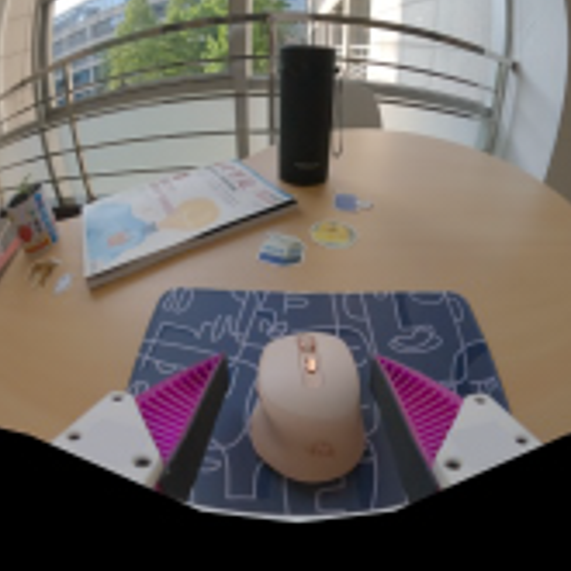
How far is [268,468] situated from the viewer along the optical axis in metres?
0.169

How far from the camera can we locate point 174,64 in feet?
3.955

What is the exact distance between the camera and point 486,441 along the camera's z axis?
0.068 meters

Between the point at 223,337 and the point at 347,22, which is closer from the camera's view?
the point at 223,337

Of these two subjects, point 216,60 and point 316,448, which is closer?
point 316,448

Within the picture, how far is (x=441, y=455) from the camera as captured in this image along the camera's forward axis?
0.069 m

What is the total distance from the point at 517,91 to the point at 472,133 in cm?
49.3

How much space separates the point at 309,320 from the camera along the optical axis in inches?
10.25

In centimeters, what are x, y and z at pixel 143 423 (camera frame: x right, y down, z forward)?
(-4.7, 4.7, 8.5)

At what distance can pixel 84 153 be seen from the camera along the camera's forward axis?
1.529m

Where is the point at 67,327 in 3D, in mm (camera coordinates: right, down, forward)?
(-219, 50, 244)

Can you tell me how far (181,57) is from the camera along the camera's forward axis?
118.4 centimetres

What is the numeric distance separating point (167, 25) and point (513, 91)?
1957 mm

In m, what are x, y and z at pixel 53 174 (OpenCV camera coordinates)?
(-1.776, -0.756, 1.652)

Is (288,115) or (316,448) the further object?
(288,115)

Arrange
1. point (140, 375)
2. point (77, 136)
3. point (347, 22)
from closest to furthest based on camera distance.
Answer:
point (140, 375) → point (347, 22) → point (77, 136)

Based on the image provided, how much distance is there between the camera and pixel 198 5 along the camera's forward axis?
976 millimetres

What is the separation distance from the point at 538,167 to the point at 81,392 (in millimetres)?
1830

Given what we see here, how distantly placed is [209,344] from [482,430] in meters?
0.209

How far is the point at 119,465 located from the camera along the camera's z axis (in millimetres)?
62

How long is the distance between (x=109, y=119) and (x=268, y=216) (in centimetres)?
171.1

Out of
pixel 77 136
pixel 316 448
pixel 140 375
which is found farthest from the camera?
pixel 77 136

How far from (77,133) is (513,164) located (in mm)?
2699
